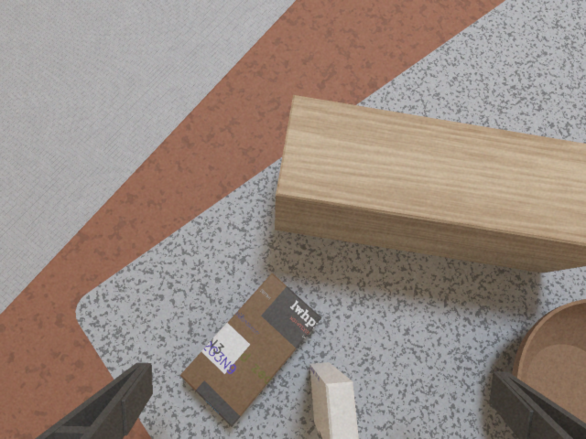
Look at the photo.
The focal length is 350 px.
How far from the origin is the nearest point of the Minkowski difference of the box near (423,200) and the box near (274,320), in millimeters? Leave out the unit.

24

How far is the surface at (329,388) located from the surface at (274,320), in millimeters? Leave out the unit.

49

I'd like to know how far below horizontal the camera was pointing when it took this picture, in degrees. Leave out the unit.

74

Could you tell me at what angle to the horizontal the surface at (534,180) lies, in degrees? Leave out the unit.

0

